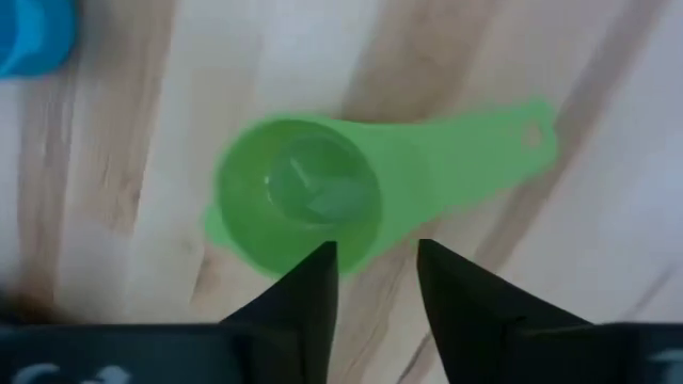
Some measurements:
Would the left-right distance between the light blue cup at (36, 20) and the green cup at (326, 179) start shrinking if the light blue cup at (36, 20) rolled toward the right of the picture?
Yes.

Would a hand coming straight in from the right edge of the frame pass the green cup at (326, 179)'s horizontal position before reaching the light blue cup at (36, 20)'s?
Yes.

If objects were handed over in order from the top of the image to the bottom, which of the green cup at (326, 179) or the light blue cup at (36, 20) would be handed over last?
The green cup.

